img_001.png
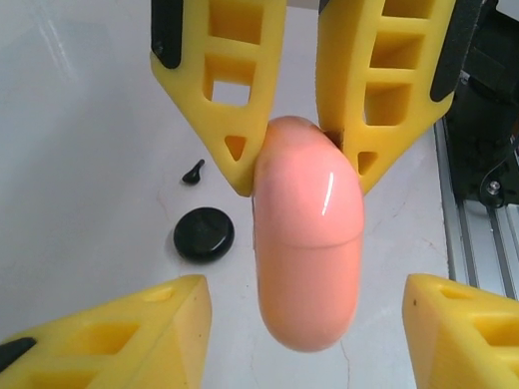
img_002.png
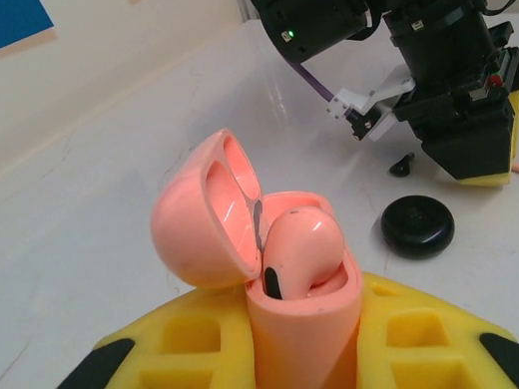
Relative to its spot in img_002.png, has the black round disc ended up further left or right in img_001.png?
left
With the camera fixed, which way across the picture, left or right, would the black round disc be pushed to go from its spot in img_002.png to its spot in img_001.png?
left
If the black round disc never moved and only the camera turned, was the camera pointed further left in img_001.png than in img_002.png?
no
